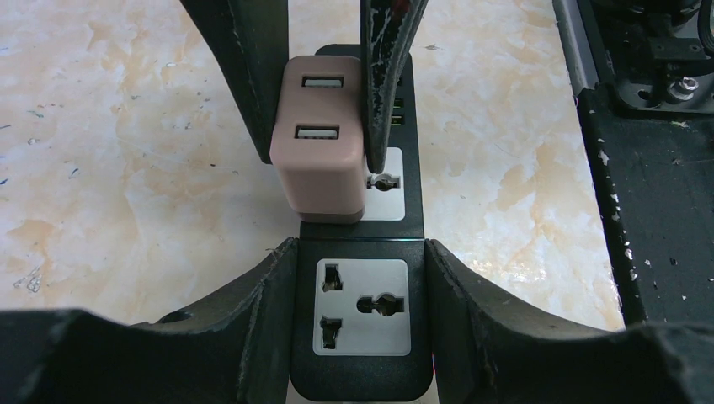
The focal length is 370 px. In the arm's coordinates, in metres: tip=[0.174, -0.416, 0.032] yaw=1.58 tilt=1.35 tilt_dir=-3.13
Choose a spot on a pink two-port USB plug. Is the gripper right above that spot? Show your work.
Pink two-port USB plug: pixel (320, 160)
Going straight down, the gripper lands at: (363, 249)
Offset right in the picture ~ -0.009 m
Offset up in the picture ~ 0.003 m
Picture right, in the arm's axes = (cos(yaw), sin(yaw)) = (cos(1.58), sin(1.58)) = (-0.009, 1.000)
Picture up, in the arm's axes = (-sin(yaw), cos(yaw)) = (-1.000, -0.009)
Move = offset right * picture right + offset up * picture up = -0.009 * (-0.009, 1.000) + 0.003 * (-1.000, -0.009) = (-0.003, -0.009) m
New position = tip + move = (0.174, -0.416) + (-0.003, -0.009) = (0.171, -0.425) m
Length of the move = sqrt((-0.003)**2 + (-0.009)**2) = 0.009 m
Lined up (within 0.02 m)? 0.009 < 0.02, so yes
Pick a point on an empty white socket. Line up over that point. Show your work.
Empty white socket: pixel (361, 305)
Going straight down, the gripper lands at: (363, 249)
Offset right in the picture ~ 0.000 m
Offset up in the picture ~ -0.024 m
Picture right, in the arm's axes = (cos(yaw), sin(yaw)) = (cos(1.58), sin(1.58)) = (-0.009, 1.000)
Picture up, in the arm's axes = (-sin(yaw), cos(yaw)) = (-1.000, -0.009)
Move = offset right * picture right + offset up * picture up = 0.000 * (-0.009, 1.000) + (-0.024) * (-1.000, -0.009) = (0.024, 0.000) m
New position = tip + move = (0.174, -0.416) + (0.024, 0.000) = (0.198, -0.416) m
Length of the move = sqrt(0.024**2 + 0.000**2) = 0.024 m
Lined up before the move (within 0.02 m)? 0.024 >= 0.02, so no
